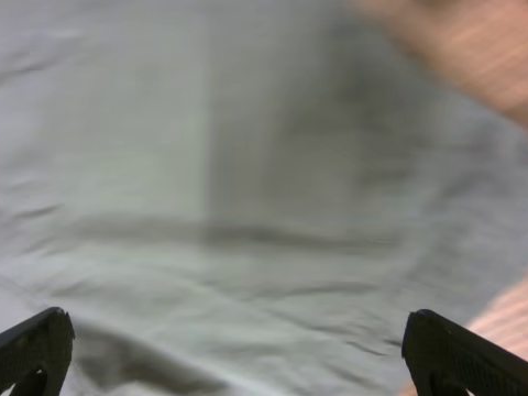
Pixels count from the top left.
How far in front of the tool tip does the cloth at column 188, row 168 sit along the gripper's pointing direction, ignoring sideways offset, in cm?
Something like 13.5 centimeters.
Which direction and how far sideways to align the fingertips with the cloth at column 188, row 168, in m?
Just about 0.031 meters left.
